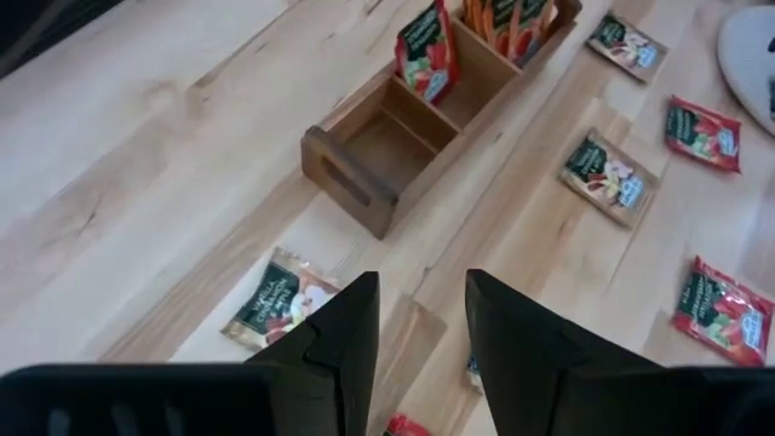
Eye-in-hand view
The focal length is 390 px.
Q: from the fingertips, is the red sachet at [722, 315] under 20 centimeters away
Write 1 for yes and 0 for no.
A: 0
Q: tool tip to the wooden tray at [389, 141], distance please
Report lengths in cm.
A: around 21.2 centimeters
